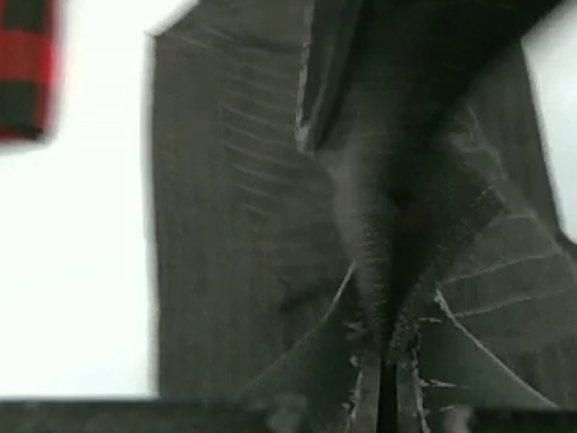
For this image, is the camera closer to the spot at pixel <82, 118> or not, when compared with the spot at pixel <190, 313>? no
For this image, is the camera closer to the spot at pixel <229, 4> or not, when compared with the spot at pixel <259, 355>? no
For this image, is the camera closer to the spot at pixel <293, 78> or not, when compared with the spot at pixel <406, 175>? no
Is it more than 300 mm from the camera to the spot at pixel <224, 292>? yes
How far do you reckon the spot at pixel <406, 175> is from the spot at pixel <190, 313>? 360 mm
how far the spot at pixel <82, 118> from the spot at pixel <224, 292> 190 mm
